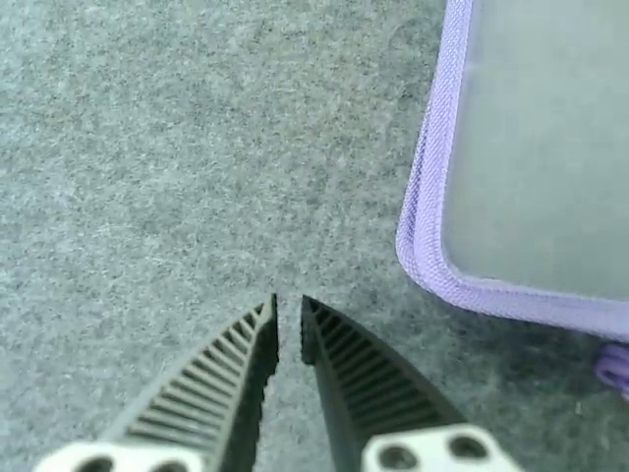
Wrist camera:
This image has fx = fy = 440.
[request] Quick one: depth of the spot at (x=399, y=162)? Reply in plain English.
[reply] I'd say 179 mm.
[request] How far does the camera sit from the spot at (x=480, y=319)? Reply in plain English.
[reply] Depth: 158 mm.
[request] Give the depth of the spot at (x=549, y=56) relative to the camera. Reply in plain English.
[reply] Depth: 186 mm.
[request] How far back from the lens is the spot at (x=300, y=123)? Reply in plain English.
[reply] Looks like 190 mm.
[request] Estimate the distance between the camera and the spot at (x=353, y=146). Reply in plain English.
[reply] It's roughly 184 mm from the lens.
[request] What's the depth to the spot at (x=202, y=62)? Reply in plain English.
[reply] Its depth is about 206 mm.
